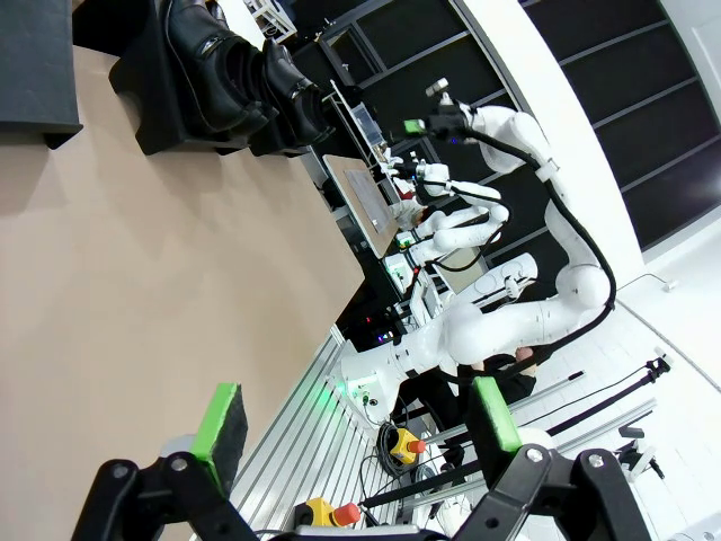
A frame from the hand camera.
| larger camera distance the spot at pixel 392,105 or the spot at pixel 248,354 | The spot at pixel 392,105. |
| the spot at pixel 362,248–the spot at pixel 392,105 distance | 9.6ft. |
| the spot at pixel 362,248 depth (from camera) | 6.7ft. |
| the spot at pixel 87,404 distance from viewpoint | 0.9ft. |
